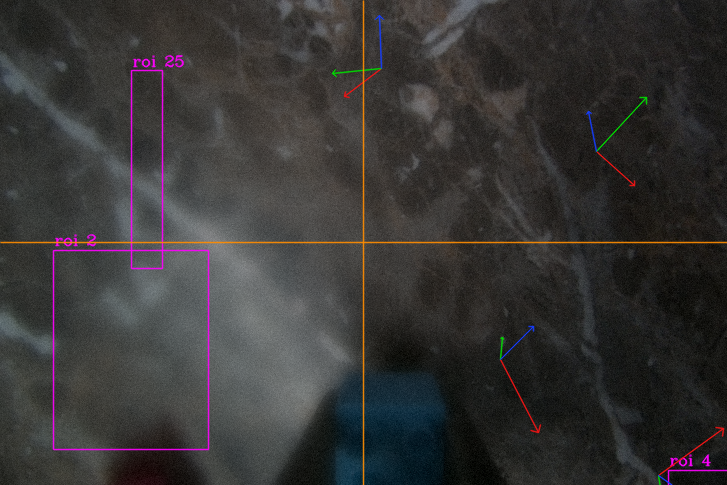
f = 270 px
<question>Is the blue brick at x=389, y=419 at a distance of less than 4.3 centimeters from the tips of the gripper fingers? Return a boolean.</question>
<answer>true</answer>
